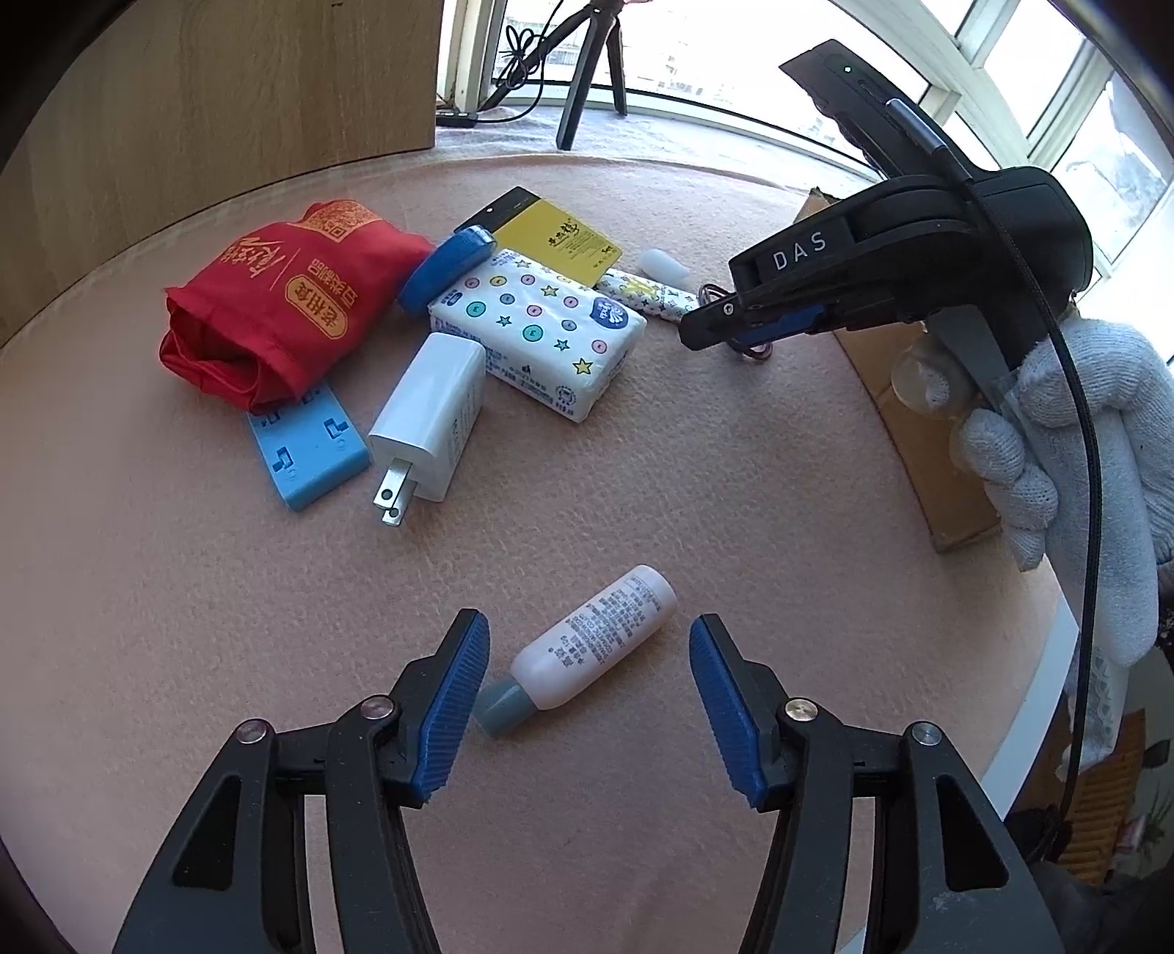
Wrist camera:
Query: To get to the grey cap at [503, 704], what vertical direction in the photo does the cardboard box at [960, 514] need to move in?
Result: down
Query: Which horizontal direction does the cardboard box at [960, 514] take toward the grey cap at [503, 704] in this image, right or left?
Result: left
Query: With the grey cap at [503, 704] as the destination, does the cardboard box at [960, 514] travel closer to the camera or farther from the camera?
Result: closer
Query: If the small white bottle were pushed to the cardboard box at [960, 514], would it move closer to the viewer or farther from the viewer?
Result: farther
